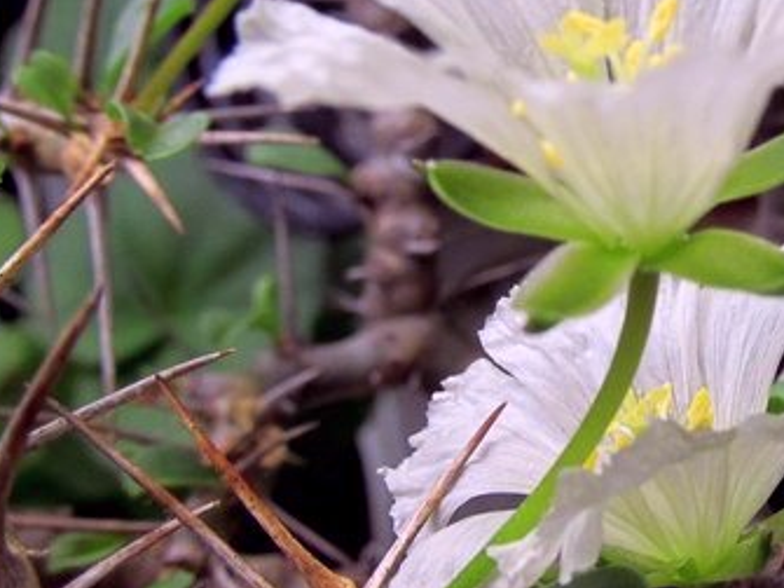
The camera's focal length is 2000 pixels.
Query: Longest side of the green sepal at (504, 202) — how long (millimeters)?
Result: 11 mm
